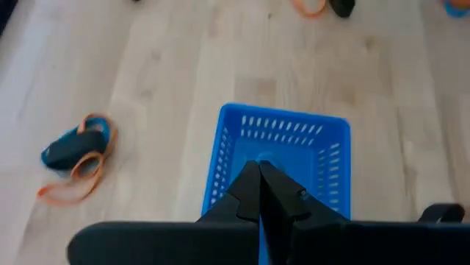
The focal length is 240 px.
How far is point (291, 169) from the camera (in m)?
0.25
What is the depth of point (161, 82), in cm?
27.8
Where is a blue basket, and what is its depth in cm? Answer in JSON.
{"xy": [297, 140], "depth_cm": 24.5}
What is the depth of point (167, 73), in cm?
28.2
